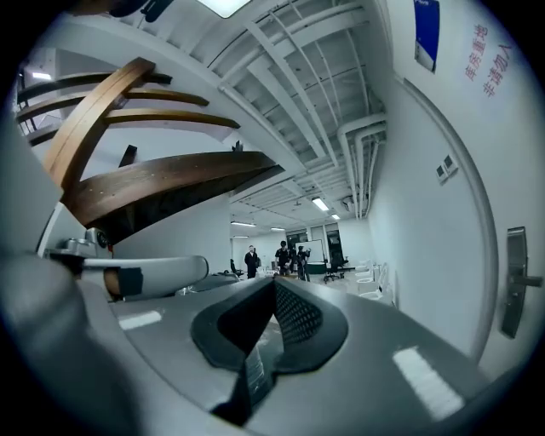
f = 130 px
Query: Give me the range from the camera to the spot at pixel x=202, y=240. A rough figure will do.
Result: 173cm
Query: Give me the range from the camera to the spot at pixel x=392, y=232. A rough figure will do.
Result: 150cm
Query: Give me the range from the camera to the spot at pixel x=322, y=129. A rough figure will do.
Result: 102cm
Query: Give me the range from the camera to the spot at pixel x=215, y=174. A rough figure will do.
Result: 78cm
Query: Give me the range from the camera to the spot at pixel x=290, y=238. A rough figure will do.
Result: 428cm
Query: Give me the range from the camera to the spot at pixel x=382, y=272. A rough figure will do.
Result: 177cm
